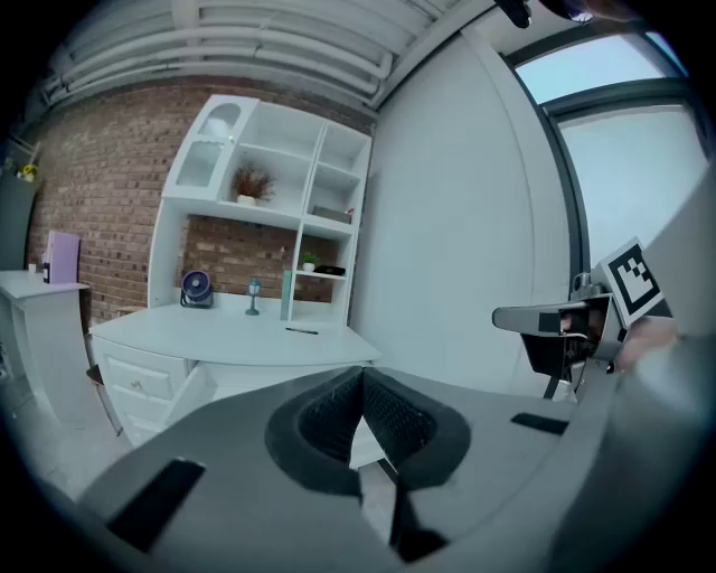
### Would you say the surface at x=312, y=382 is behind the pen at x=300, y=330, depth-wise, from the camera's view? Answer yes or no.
No

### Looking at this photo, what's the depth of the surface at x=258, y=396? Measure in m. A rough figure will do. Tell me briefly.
The camera is separated from the surface at x=258, y=396 by 0.06 m.

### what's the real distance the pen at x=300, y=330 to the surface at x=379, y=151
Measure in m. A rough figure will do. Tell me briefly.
The distance separating the pen at x=300, y=330 and the surface at x=379, y=151 is roughly 1.41 m.

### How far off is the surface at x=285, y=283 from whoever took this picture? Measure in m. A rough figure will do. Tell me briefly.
The distance from the camera to the surface at x=285, y=283 is 0.78 m.

